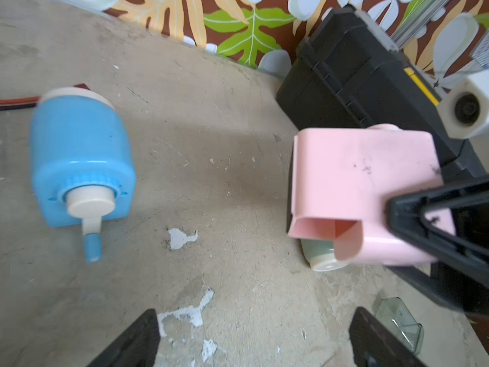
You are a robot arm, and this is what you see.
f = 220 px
How far is the pink sharpener at (355,168) from the end of the gripper fingers?
A. 58 mm
B. 86 mm
Answer:
B
